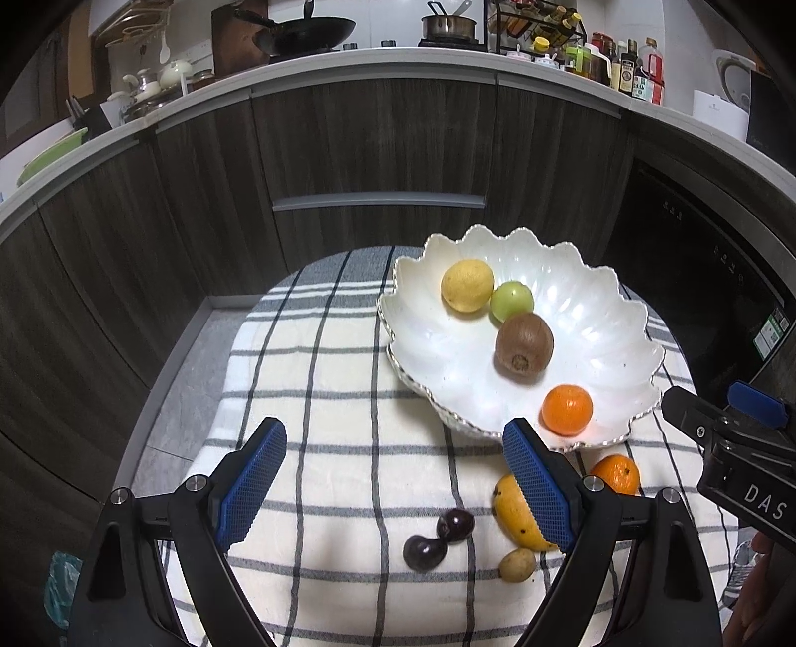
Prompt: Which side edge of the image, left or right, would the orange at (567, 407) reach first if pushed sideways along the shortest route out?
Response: Right.

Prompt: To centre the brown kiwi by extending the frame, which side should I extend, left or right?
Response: Right.

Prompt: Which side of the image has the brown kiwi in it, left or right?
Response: Right.

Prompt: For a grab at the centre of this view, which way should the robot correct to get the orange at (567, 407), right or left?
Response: Right.

